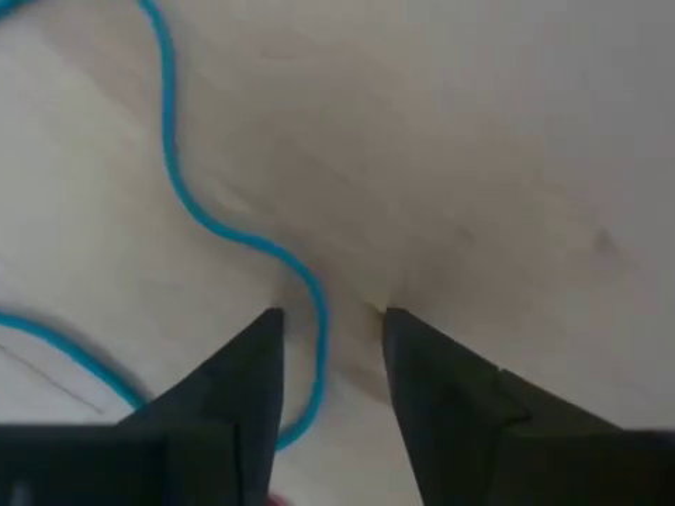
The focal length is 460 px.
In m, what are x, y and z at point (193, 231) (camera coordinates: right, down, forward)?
(-0.032, -0.005, 0.099)

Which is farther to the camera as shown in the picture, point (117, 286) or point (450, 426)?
point (117, 286)

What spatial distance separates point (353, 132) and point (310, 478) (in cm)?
9.0

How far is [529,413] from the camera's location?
0.061m

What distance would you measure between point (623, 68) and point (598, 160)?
0.018 m

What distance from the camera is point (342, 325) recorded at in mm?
108

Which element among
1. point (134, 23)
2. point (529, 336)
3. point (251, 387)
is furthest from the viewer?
point (529, 336)

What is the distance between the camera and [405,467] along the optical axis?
0.122 meters

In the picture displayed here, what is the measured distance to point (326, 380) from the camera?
0.113m

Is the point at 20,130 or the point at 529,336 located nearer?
the point at 20,130

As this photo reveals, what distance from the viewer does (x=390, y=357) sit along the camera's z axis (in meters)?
0.105

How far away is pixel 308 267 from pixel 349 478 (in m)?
0.061

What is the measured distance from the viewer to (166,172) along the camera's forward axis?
94 mm

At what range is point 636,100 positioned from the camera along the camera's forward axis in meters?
0.097

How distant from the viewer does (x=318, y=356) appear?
0.110 meters

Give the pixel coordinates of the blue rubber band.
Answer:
(215, 226)

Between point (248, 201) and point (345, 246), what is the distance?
24mm

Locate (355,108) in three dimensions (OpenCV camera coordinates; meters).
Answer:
(0.003, -0.029, 0.093)
